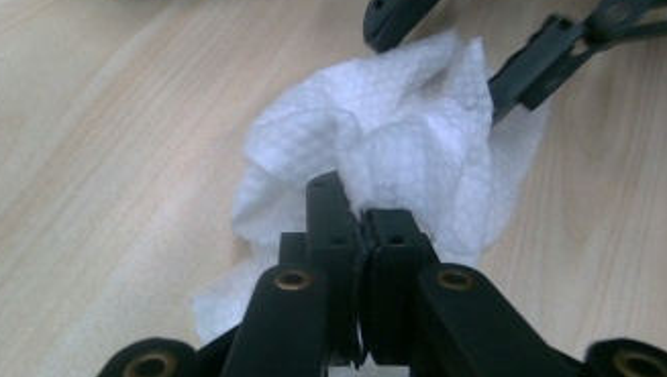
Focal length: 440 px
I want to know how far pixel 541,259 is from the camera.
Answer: Depth: 14.6 centimetres.
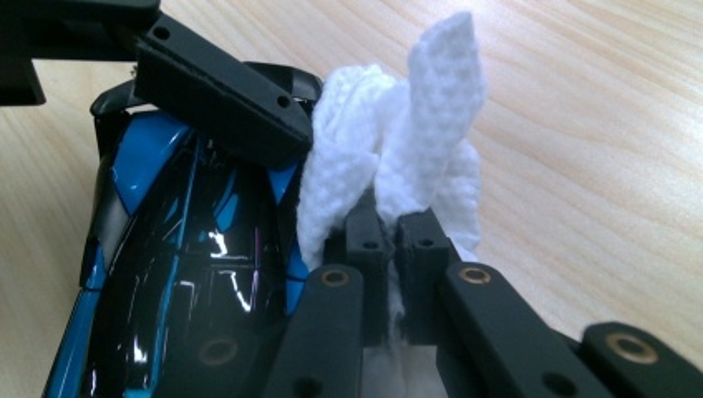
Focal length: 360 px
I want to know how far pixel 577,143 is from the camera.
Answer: Depth: 12.4 centimetres.
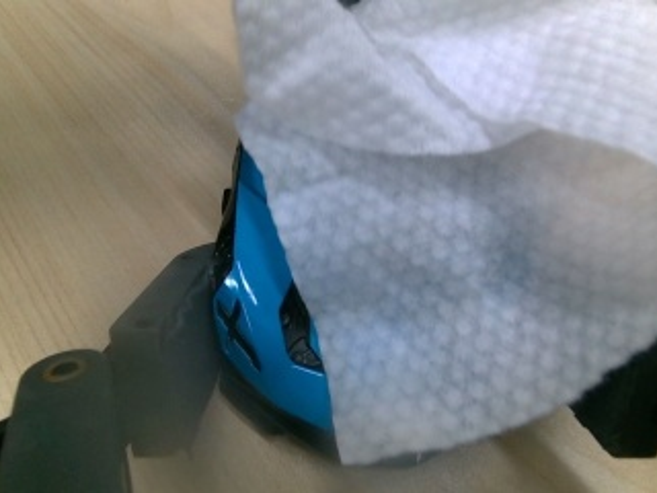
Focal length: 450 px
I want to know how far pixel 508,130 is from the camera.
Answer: Depth: 7.8 centimetres.
